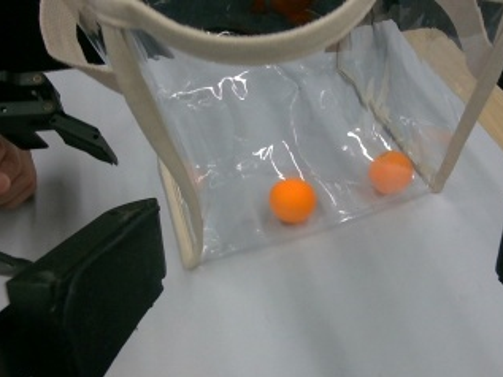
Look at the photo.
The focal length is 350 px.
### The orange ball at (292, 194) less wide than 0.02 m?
no

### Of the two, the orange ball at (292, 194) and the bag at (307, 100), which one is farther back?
bag

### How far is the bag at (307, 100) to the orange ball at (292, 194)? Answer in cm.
15.3

